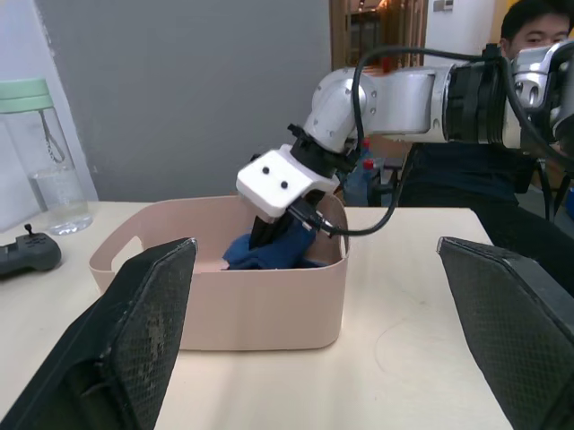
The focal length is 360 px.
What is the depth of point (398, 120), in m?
0.298
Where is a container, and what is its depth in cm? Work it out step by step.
Position in the image: (29, 116)
Opposite edges: (16, 81), (69, 233)
Apparent size = sqrt((69 - 16)^2 + (233 - 81)^2) = 161 px
Physical size ≈ 25.0 cm
Distance from the camera = focal length * physical size / apparent size = 360 * 25.0 / 161 = 55.9 cm
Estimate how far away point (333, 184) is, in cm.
33.4
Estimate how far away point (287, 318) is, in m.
0.309
